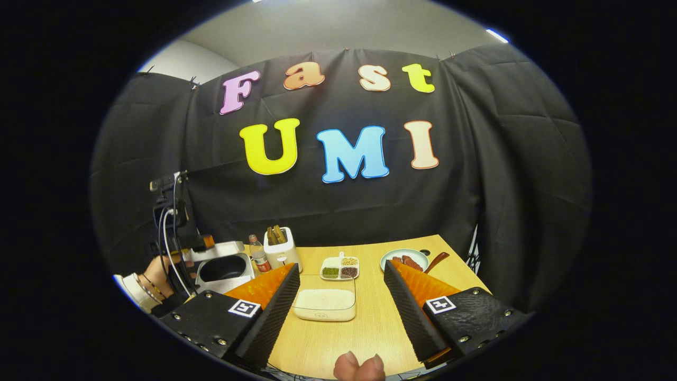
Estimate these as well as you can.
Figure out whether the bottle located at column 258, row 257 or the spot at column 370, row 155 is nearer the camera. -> bottle located at column 258, row 257
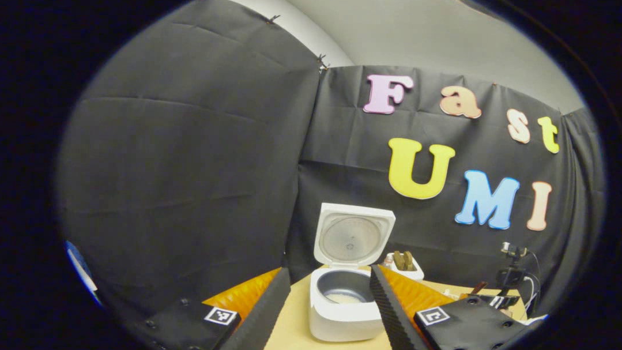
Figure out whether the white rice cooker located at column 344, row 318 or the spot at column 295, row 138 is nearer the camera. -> white rice cooker located at column 344, row 318
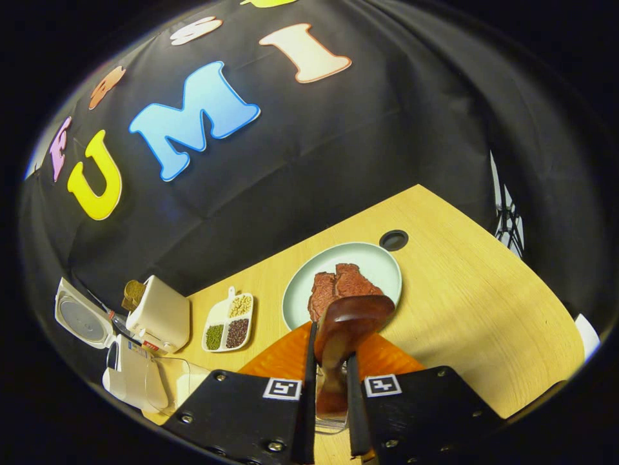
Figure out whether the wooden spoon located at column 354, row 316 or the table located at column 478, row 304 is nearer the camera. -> wooden spoon
